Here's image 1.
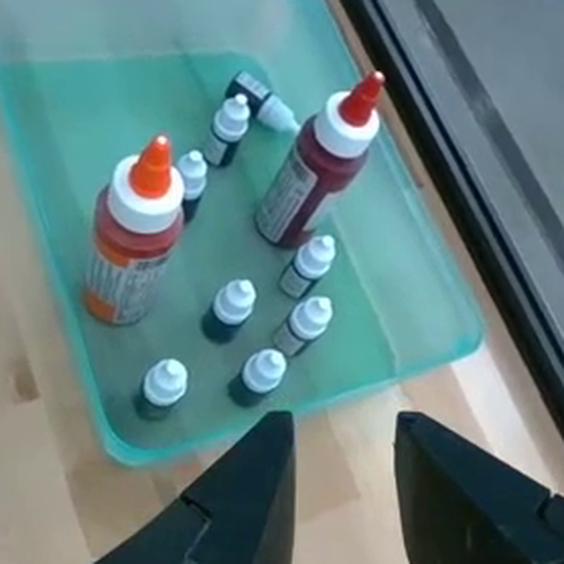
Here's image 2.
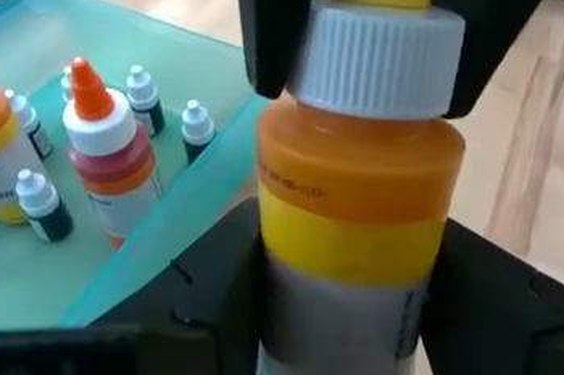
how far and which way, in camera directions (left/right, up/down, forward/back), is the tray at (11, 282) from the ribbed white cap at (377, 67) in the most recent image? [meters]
left: 0.156m, then down: 0.085m, then forward: 0.195m
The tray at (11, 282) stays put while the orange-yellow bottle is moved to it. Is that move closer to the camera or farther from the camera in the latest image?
farther
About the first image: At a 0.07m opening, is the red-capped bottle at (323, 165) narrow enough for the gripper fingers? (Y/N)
Y
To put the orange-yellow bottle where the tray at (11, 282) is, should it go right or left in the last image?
left
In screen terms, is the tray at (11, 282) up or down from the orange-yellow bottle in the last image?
down
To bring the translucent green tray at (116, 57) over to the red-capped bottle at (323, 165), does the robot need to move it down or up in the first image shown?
down
